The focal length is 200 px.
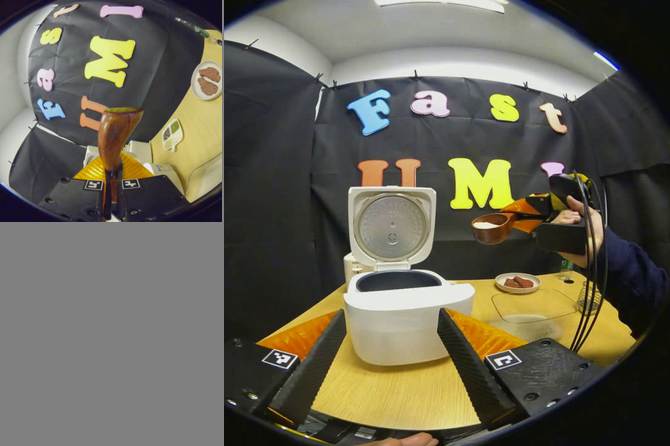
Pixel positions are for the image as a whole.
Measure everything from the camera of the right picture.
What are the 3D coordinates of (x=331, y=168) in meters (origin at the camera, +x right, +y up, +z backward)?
(-0.548, 0.315, -0.812)

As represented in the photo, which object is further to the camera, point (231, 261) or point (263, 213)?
point (263, 213)

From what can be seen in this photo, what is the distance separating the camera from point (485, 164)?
3.075 ft

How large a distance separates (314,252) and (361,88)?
3.564 ft

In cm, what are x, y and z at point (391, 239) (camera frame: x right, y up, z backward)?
(-14.1, -4.8, -49.0)

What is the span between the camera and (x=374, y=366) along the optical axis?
0.248 metres

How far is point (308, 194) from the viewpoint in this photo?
756mm

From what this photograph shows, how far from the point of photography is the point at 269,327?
0.455 meters

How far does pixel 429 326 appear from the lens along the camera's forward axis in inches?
10.07

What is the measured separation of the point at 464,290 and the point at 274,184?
83.1 centimetres

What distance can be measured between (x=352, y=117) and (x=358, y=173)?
1.262ft

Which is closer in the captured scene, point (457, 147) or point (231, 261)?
point (231, 261)

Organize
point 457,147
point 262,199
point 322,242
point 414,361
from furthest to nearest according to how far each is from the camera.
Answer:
1. point 457,147
2. point 322,242
3. point 262,199
4. point 414,361

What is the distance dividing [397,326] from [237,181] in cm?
77.3

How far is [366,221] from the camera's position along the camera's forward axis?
0.450 m

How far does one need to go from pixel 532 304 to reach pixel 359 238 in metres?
0.563

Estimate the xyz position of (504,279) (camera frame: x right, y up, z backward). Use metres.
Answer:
(0.249, -0.258, -0.776)

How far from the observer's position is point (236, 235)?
39.2cm

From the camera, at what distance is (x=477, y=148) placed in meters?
0.932

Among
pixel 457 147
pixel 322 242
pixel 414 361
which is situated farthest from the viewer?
pixel 457 147

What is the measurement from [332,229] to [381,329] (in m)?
0.773

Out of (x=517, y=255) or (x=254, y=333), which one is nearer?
(x=254, y=333)

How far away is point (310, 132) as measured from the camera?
74.0 centimetres
